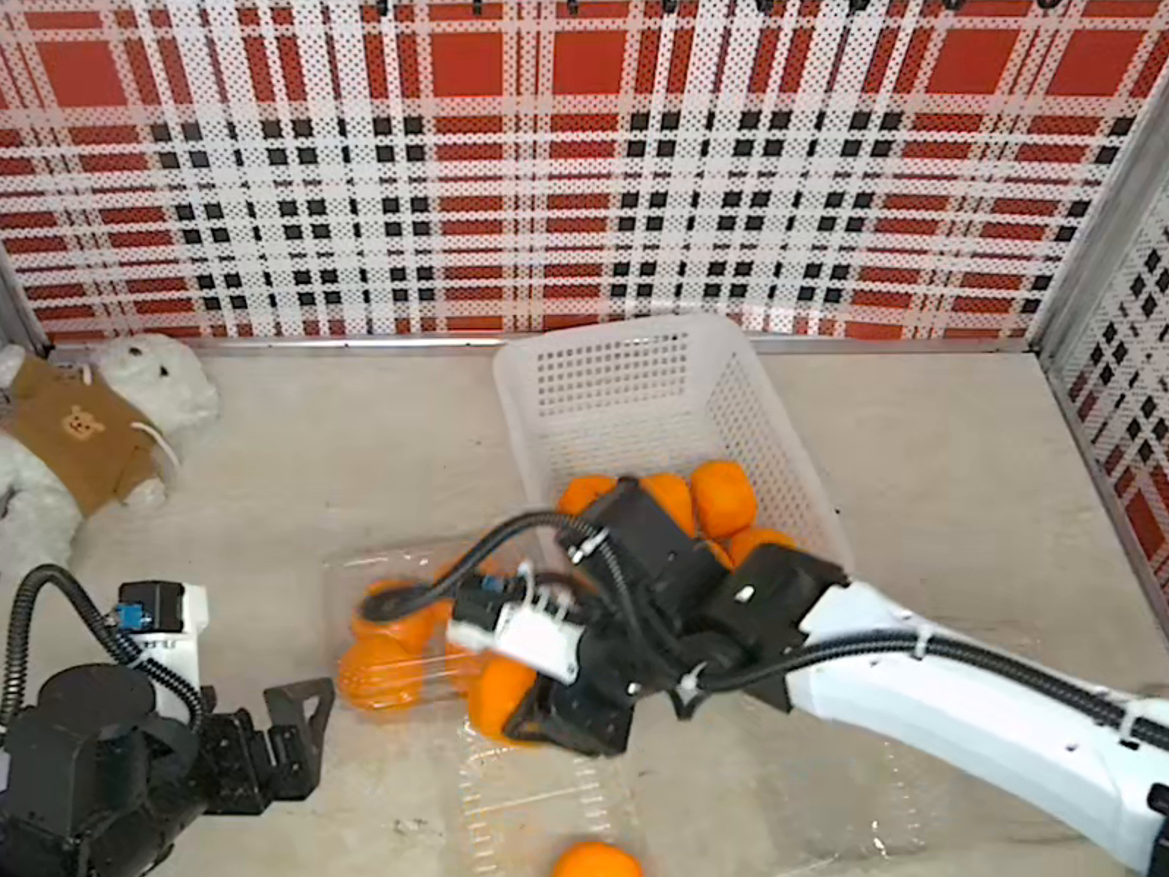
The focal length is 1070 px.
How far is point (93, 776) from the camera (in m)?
0.517
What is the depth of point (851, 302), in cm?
125.3
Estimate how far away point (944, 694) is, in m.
0.508
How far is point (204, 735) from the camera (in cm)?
62.9
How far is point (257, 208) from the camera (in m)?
1.145
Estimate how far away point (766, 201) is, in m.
1.151
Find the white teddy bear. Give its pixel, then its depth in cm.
(69, 439), 105.2 cm
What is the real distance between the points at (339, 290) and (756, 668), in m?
0.811
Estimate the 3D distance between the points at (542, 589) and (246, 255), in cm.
66.4
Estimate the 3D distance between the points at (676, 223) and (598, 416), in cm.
23.6
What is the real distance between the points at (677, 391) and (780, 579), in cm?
59.3
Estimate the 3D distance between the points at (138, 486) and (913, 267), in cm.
87.1
